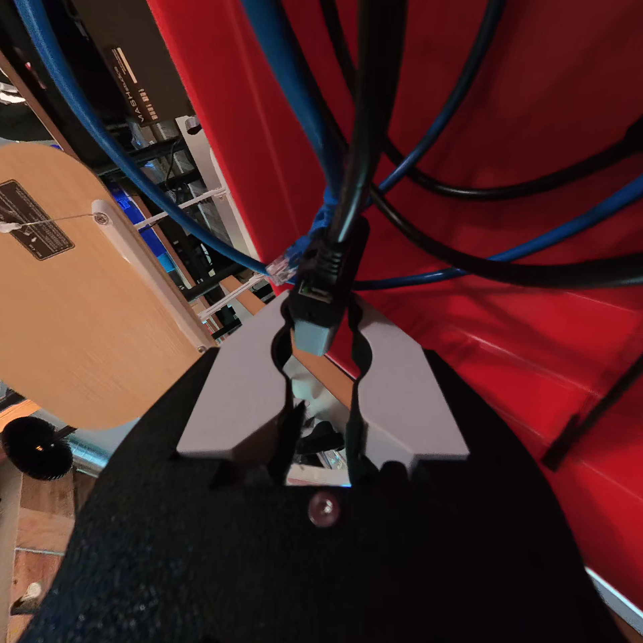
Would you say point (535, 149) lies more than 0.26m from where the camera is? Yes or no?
No.

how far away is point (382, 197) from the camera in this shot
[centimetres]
12

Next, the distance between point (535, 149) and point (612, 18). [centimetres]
4

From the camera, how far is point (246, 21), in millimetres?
99

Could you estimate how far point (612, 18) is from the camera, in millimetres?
81

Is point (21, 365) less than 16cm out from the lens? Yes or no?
No.

